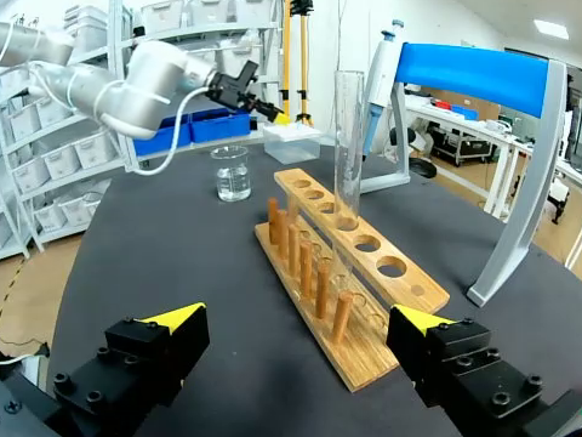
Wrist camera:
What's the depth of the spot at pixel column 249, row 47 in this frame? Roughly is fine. 56 in
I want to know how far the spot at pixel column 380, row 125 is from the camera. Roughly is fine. 110 in
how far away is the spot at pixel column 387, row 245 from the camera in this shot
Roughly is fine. 7 in
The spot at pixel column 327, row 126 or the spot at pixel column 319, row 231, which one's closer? The spot at pixel column 319, row 231
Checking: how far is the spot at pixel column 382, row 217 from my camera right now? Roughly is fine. 15 in
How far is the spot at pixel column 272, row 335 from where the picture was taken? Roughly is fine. 9 in
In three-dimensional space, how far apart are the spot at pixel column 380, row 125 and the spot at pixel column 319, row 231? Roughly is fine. 113 in
